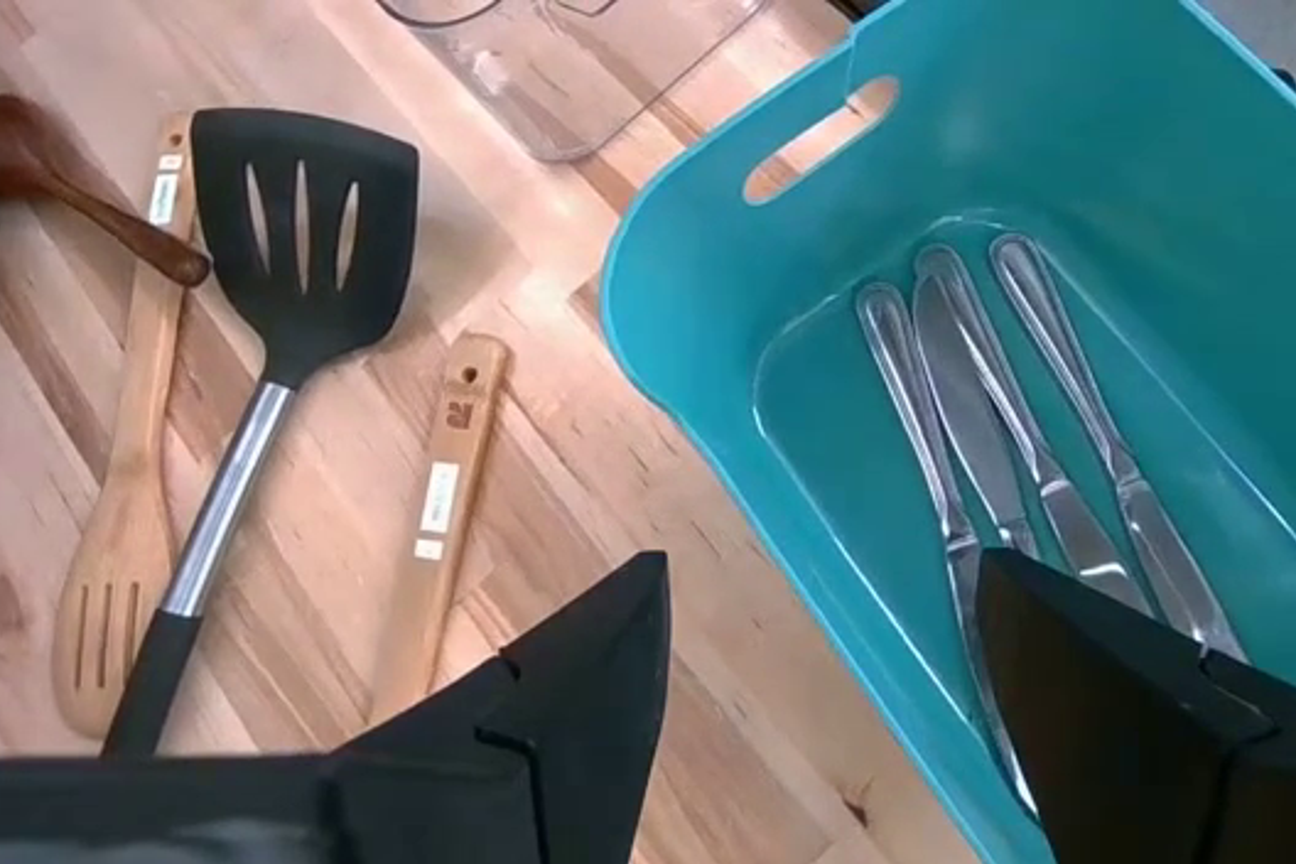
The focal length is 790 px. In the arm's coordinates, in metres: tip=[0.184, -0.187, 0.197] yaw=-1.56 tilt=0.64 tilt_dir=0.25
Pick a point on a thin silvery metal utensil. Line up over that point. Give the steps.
Thin silvery metal utensil: at (1191, 605)
Where the gripper would land: (876, 627)
Offset right in the image ≈ 0.116 m
Offset up in the image ≈ 0.009 m
Image right, in the arm's axes = (cos(yaw), sin(yaw)) = (cos(-1.56), sin(-1.56)) = (0.011, -1.000)
Image up, in the arm's axes = (-sin(yaw), cos(yaw)) = (1.000, 0.011)
Move = offset right × image right + offset up × image up = 0.116 × (0.011, -1.000) + 0.009 × (1.000, 0.011) = (0.010, -0.116) m
New position = tip + move = (0.184, -0.187) + (0.010, -0.116) = (0.194, -0.303) m
Distance to move = √(0.010² + (-0.116)²) = 0.116 m
Lined up before moving (within 0.02 m)? 0.116 ≥ 0.02, so no
